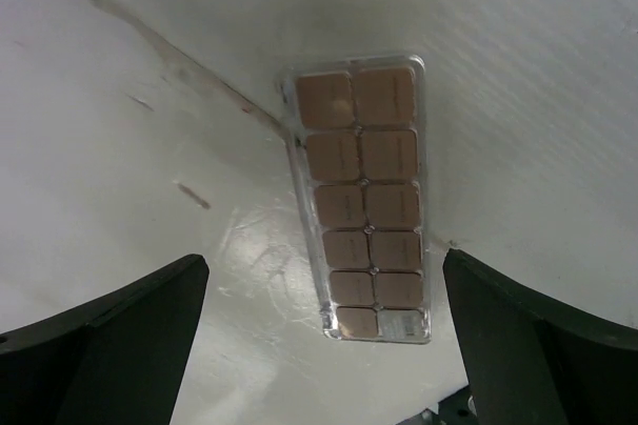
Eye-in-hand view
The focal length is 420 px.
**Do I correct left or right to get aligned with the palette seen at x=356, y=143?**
right

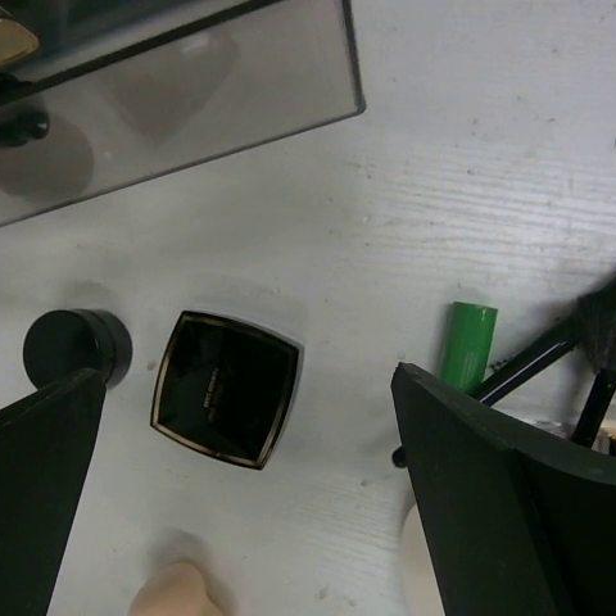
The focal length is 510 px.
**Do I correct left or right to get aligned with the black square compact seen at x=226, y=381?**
left

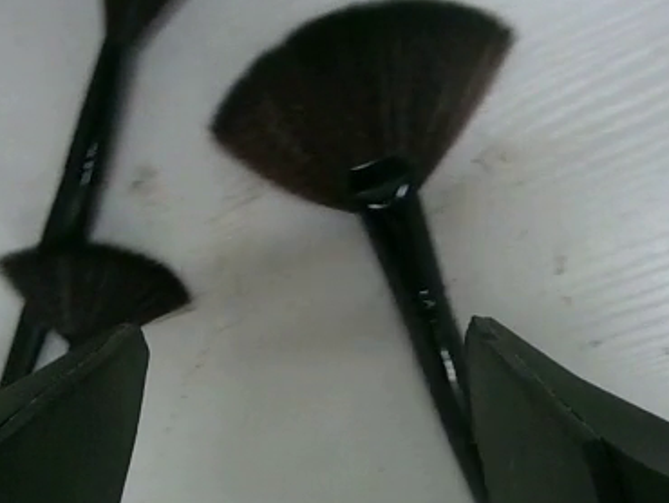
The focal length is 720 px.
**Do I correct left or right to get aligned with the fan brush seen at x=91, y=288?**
left

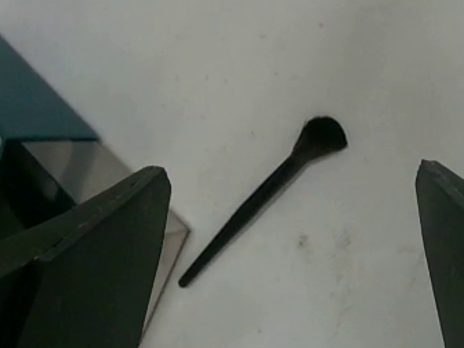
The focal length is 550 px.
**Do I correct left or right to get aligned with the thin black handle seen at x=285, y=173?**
left

